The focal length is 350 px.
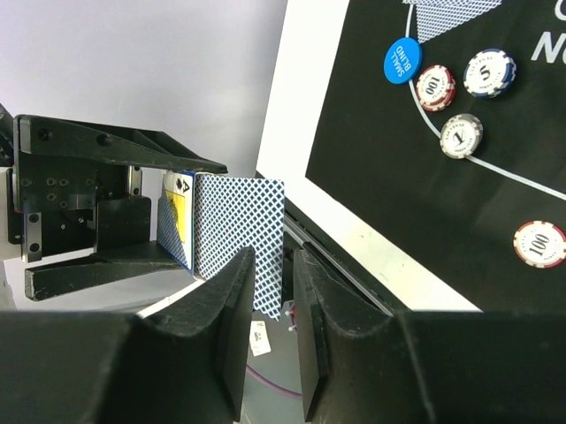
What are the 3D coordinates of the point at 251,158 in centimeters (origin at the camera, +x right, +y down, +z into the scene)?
(-6.4, -11.3, 75.6)

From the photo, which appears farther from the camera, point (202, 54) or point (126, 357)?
point (202, 54)

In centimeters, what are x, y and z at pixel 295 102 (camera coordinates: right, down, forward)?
(2.5, -18.4, 59.0)

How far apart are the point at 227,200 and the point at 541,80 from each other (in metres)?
0.284

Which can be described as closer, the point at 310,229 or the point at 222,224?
the point at 222,224

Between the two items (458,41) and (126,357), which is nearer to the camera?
(126,357)

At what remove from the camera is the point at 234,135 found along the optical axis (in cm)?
71.1

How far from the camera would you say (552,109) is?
0.281 metres

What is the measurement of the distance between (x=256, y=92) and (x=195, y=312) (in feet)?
2.173

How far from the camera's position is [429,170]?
0.381 m

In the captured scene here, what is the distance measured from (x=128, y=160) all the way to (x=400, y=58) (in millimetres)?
324

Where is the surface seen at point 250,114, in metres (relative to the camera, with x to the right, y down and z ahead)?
(-0.061, -0.195, 0.705)

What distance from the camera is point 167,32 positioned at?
0.567m

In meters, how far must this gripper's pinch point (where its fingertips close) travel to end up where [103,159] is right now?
0.147

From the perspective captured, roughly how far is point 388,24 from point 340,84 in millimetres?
102

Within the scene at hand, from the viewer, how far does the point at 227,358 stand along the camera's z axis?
60mm

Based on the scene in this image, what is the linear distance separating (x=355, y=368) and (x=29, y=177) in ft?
0.793

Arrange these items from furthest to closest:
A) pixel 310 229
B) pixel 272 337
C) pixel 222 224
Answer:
pixel 272 337
pixel 310 229
pixel 222 224

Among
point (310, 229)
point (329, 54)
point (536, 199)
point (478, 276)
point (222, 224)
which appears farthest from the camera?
point (310, 229)

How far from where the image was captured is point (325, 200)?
538 millimetres

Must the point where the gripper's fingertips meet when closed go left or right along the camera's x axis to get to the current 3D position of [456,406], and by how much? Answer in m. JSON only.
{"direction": "right", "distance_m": 0.018}

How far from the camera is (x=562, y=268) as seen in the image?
0.921 ft

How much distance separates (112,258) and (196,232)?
0.079m

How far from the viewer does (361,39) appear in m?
0.455

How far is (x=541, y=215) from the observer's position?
0.291 m

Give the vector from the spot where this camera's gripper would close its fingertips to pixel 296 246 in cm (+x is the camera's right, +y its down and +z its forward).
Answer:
(3.0, 4.3, 46.2)

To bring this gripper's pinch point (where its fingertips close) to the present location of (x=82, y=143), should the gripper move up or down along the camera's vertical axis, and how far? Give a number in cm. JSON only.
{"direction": "up", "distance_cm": 6.1}
